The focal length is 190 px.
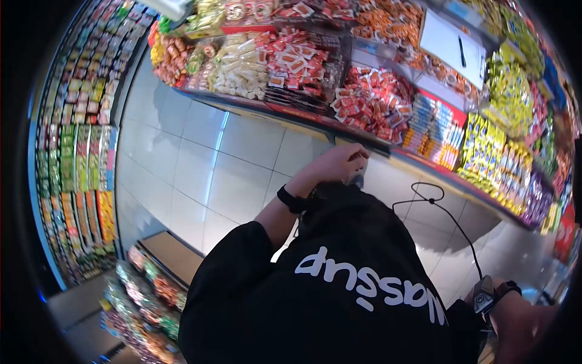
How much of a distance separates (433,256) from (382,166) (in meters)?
1.09

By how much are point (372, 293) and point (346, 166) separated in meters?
0.24

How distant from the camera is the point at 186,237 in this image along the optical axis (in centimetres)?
179.3

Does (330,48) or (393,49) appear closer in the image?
(393,49)

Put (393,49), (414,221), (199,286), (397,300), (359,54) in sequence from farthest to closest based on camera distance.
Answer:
(414,221), (359,54), (393,49), (199,286), (397,300)

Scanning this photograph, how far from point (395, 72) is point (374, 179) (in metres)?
0.93

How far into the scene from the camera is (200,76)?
2.600ft

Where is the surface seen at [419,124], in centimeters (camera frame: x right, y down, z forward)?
(46.3, -22.4, 61.3)

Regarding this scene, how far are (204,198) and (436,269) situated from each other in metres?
2.53

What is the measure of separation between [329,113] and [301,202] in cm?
44.3

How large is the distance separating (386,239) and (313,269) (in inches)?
6.63

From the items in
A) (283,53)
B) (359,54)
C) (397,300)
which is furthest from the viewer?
(359,54)

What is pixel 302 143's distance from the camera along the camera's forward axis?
1.52 metres

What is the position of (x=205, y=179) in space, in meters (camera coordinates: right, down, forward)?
(-0.979, -0.013, 1.691)

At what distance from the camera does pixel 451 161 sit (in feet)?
2.02

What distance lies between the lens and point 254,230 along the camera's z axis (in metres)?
0.35

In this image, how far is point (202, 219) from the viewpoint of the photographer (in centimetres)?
172.6

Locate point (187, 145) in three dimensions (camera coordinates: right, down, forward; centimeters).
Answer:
(-123.8, -37.6, 170.3)

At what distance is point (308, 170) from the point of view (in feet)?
1.20

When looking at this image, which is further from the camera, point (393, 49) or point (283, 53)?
point (283, 53)

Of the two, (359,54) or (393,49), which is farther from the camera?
(359,54)

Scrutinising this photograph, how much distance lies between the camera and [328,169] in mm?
361

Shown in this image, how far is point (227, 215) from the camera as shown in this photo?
1.71 metres
